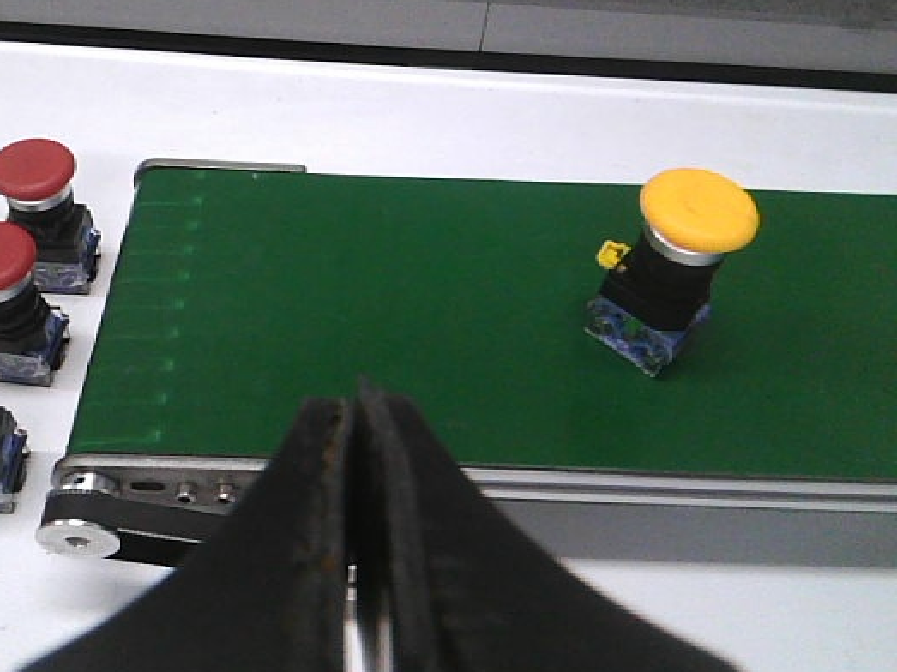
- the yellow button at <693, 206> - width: 37 mm.
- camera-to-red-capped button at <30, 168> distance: 375 mm.
